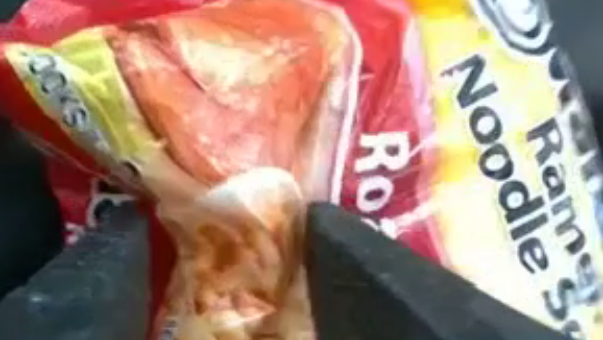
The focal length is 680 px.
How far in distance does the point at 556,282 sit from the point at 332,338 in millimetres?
47

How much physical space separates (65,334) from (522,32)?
0.094 metres

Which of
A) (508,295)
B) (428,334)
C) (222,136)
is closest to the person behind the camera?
(428,334)

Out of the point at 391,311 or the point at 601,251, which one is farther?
the point at 601,251

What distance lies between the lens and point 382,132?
0.106 metres

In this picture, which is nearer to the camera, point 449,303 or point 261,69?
point 449,303

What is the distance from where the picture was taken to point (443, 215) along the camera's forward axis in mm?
112

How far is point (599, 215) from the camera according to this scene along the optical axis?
13.6 centimetres

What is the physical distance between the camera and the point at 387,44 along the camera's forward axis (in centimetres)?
10.8

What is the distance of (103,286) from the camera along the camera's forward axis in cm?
7.3

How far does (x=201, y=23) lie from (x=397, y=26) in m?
0.033

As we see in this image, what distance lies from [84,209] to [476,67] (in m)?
0.068

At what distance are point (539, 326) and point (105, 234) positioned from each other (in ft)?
0.168

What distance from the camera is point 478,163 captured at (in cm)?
11.6

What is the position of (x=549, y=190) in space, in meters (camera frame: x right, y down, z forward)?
(0.040, 0.003, 0.124)

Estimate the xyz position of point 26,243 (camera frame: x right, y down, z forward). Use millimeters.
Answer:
(-49, 13, 116)

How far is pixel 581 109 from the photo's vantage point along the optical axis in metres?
0.135

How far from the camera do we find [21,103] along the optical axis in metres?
0.089

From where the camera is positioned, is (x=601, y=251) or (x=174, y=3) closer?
(x=174, y=3)

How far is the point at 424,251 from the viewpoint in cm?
10.9

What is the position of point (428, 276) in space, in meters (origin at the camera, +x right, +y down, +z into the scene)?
(0.014, 0.012, 0.083)

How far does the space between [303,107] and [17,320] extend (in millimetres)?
51

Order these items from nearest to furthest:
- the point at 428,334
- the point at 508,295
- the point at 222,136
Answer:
the point at 428,334 → the point at 222,136 → the point at 508,295
